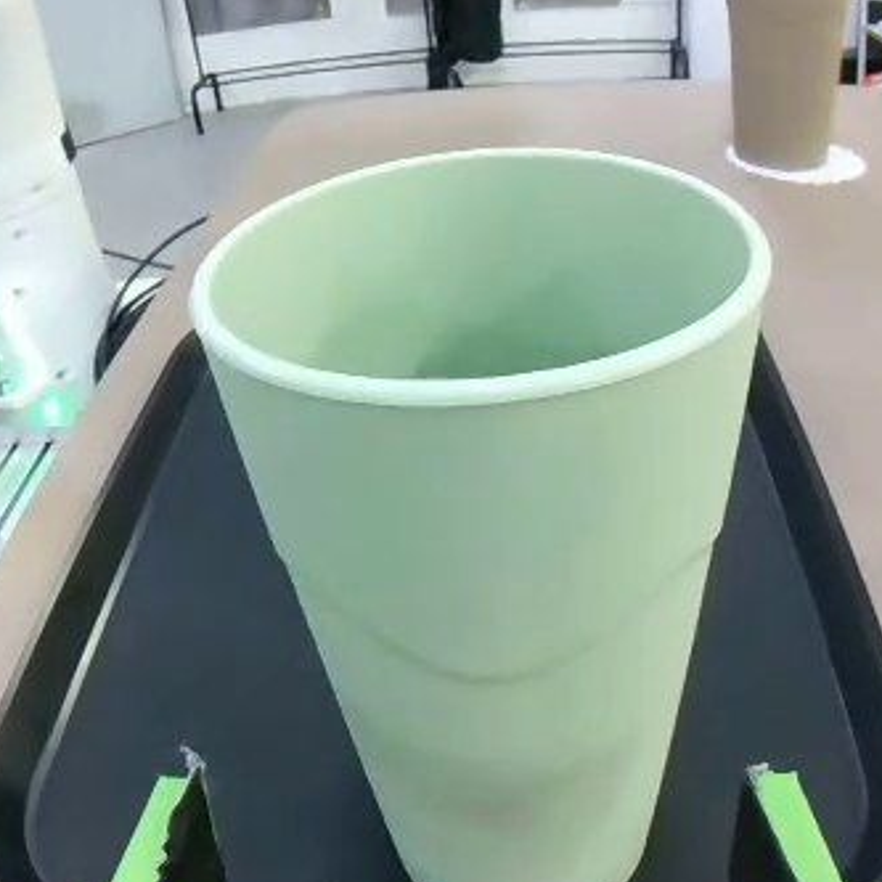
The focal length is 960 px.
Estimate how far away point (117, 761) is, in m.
0.264
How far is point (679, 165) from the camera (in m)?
0.589
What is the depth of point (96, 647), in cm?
30.1
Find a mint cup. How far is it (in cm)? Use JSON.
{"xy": [539, 403], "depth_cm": 10.7}
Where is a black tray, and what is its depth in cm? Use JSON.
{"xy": [173, 642], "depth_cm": 30.0}
